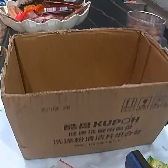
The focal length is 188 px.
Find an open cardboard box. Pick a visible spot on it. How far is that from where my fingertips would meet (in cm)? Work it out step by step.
Where the fingertips would meet: at (58, 150), depth ~ 13.1 cm
Open cardboard box: at (92, 108), depth ~ 21.2 cm
Ahead = object depth - fingertip depth = 21.2 - 13.1 = 8.1 cm
Right of the fingertips ~ 3.8 cm
Down from the fingertips ~ -2.7 cm
Total distance = sqrt(ahead**2 + right**2 + down**2) = sqrt(8.1**2 + 3.8**2 + (-2.7)**2) = 9.3 cm
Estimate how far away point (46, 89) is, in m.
0.378
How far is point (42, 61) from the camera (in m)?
0.329
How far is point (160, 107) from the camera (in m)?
0.225
